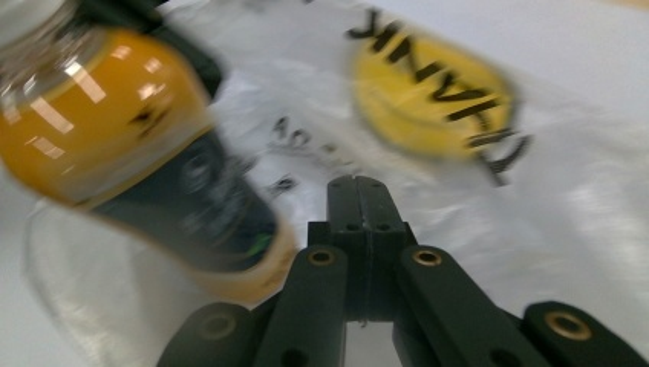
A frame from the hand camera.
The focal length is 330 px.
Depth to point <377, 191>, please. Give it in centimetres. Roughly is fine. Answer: 10
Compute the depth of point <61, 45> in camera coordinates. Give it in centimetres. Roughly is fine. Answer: 8
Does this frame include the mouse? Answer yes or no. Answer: No.
